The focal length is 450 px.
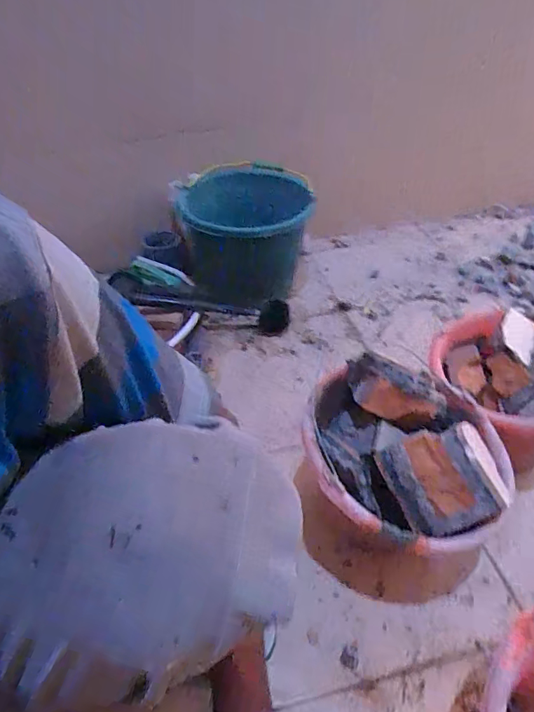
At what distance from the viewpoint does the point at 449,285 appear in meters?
1.050

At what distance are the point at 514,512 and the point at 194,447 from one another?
1.970 ft

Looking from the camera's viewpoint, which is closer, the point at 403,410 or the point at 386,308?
the point at 403,410

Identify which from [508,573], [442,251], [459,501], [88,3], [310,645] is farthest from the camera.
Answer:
[442,251]

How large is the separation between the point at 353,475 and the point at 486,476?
14.5 centimetres

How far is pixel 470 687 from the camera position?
0.502 metres

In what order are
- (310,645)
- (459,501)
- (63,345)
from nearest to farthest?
(63,345)
(459,501)
(310,645)

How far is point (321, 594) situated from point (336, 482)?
0.179 m

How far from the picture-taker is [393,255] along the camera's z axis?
114.1cm

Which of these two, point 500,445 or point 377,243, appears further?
point 377,243

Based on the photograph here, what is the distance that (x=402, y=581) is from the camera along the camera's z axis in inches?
22.87

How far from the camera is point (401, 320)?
0.987 meters

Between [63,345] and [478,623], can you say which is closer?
[63,345]

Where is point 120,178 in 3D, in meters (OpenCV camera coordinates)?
(-0.326, -0.395, 1.011)

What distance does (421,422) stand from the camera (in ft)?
1.815

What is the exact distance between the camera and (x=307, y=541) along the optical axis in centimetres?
61.8

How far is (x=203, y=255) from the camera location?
3.239 feet

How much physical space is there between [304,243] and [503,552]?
857mm

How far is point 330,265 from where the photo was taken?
114.0 cm

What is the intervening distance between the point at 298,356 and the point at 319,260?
0.358 m

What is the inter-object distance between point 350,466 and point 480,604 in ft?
0.777

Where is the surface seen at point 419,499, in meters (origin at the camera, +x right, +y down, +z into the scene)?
(0.169, 0.159, 0.503)

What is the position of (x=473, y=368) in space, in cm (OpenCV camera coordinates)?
(30.2, 1.8, 66.4)
